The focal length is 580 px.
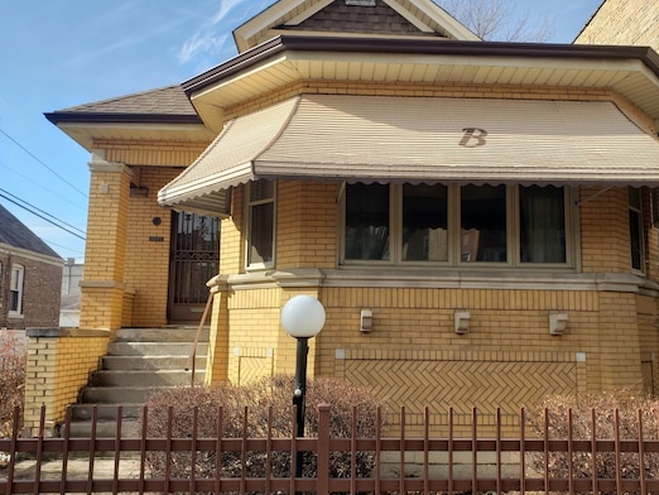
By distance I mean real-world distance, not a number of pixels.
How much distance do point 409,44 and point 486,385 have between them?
168 inches

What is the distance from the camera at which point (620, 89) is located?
25.6 feet

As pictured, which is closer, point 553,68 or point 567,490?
point 567,490

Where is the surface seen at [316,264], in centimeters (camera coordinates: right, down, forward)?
(-16, 21, 724)

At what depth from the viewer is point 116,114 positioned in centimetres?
961

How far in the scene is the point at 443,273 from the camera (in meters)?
7.12

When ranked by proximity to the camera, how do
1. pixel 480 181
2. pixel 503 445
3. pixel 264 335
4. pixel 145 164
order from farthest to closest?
1. pixel 145 164
2. pixel 264 335
3. pixel 480 181
4. pixel 503 445

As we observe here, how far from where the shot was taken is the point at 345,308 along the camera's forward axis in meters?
7.07

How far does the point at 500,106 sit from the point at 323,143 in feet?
8.29

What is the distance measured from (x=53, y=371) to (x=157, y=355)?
1.69 meters

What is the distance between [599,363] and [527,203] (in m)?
2.16

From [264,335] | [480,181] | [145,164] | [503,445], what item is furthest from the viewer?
[145,164]

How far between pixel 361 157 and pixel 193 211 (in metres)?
2.89

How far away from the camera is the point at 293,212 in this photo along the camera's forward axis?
745cm

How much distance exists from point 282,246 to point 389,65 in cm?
266

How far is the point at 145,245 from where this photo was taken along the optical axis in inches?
443

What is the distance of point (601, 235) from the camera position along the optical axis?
7261mm

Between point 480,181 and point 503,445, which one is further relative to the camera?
point 480,181

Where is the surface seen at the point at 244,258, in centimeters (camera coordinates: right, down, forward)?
(-119, 15, 823)

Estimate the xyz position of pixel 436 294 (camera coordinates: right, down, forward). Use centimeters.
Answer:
(130, 58, 706)

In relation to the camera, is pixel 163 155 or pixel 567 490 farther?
pixel 163 155

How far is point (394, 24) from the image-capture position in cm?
993

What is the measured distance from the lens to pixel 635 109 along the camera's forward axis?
8.39 metres
